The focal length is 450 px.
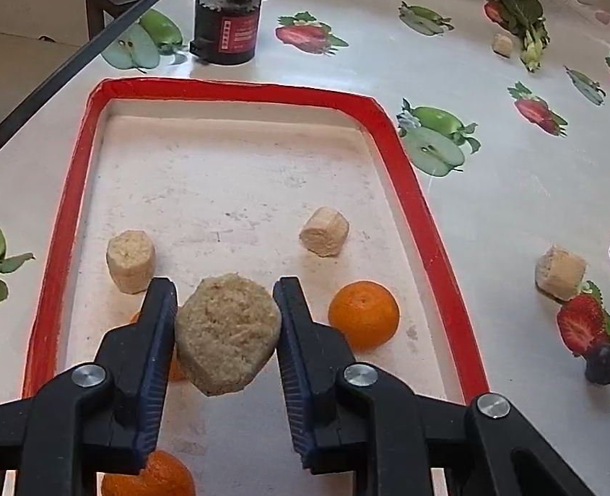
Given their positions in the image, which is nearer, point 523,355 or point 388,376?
point 388,376

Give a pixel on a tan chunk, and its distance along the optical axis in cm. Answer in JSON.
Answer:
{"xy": [561, 271], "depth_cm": 26.6}

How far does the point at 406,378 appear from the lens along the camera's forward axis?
0.228m

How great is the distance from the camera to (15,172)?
22.4cm

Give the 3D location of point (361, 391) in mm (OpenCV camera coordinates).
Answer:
(12, 28, 84)

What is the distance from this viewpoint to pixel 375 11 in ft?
1.618

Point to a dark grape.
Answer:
(603,364)

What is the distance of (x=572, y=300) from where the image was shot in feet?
0.938

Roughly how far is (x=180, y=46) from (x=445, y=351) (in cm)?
32.8

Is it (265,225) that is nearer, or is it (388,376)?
(388,376)

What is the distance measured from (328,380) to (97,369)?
46 millimetres

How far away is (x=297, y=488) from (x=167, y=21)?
1.249 feet

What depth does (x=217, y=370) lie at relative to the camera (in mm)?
96

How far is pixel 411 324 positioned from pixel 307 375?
171 millimetres

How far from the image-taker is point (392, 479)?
64 millimetres

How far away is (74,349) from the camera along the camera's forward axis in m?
0.192

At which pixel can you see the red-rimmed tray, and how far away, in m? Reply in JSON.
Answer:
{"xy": [419, 194], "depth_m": 0.271}

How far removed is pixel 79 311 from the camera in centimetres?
20.3

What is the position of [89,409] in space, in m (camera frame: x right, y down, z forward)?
(-0.039, 0.032, 0.074)

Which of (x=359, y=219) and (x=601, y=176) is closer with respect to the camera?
(x=359, y=219)
